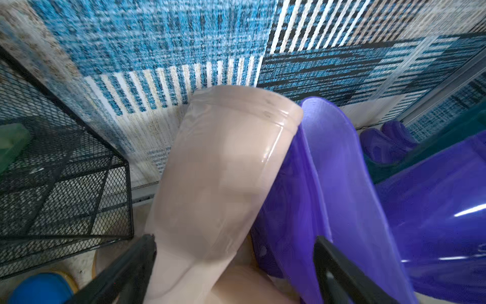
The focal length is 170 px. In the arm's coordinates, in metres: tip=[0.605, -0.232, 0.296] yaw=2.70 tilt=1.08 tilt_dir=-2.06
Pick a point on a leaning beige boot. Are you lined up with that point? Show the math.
Leaning beige boot: at (223, 163)
Going straight down, the gripper lands at: (229, 252)
Gap right in the picture ≈ -0.008 m
Gap up in the picture ≈ 0.048 m
Picture right, in the arm's axes = (cos(yaw), sin(yaw)) = (cos(2.70), sin(2.70)) = (-0.904, 0.427)
Picture up, in the arm's axes = (-sin(yaw), cos(yaw)) = (-0.427, -0.904)
Move = gap right * picture right + gap up * picture up = -0.008 * (-0.904, 0.427) + 0.048 * (-0.427, -0.904) = (-0.013, -0.047) m
Goal = tip + move = (0.605, -0.232) + (-0.013, -0.047) = (0.592, -0.279) m
Distance to move = sqrt((-0.013)^2 + (-0.047)^2) = 0.049 m
Lined up (within 0.02 m)? 0.049 >= 0.02, so no
